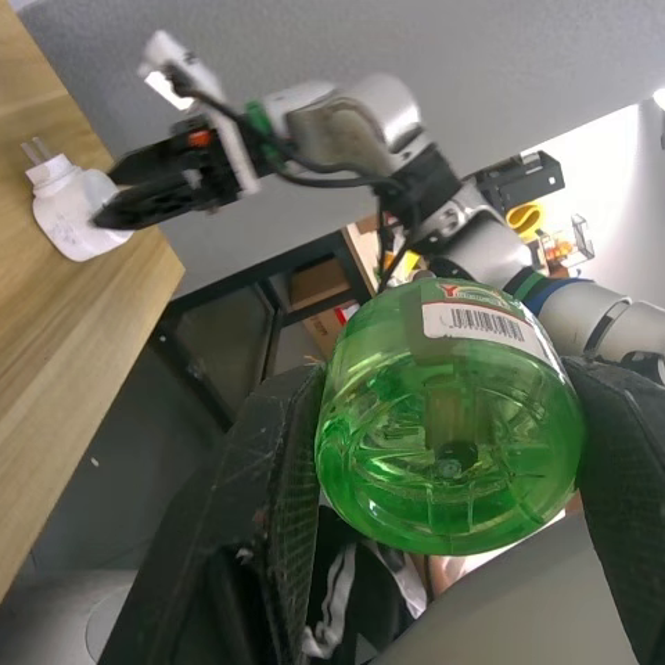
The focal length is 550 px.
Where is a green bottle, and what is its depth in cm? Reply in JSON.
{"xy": [449, 437], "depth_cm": 8.5}
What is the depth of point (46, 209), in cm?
37.9
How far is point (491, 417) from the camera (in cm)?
8.3
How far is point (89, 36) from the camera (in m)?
0.594
